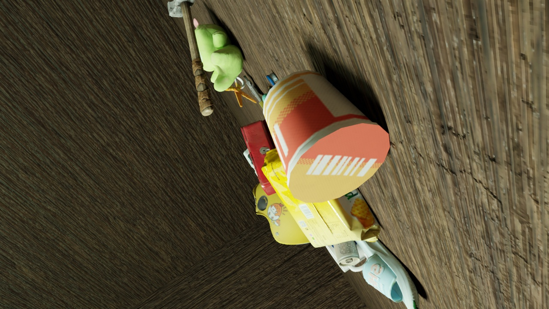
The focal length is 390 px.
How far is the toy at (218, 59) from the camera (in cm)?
99.0
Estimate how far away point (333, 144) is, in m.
0.414
